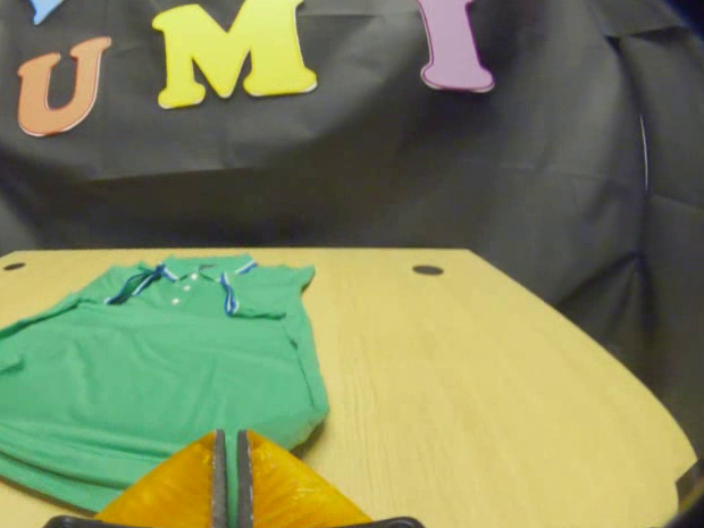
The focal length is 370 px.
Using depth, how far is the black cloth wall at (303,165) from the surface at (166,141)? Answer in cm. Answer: The real-world distance between the black cloth wall at (303,165) and the surface at (166,141) is approximately 30.0 cm.
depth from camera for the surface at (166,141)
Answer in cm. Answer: The range from the camera to the surface at (166,141) is 65.9 cm.
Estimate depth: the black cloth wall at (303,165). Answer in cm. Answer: The camera sees the black cloth wall at (303,165) at a depth of 68.8 cm.
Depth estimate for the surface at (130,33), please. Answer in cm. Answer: The surface at (130,33) sits 59.0 cm from the camera.
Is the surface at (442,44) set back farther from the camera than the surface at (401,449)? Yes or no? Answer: yes
